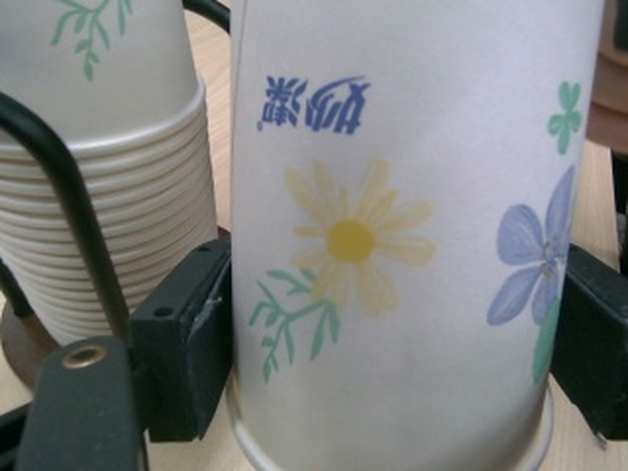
- Tell me which of pixel (x=8, y=175) and pixel (x=244, y=391) is more distant from the lens.
= pixel (x=8, y=175)
- Estimate the distance from the camera to pixel (x=405, y=269). Measure in cm.
= 5.2
- Depth reading at pixel (x=32, y=18) in cm?
= 8.8
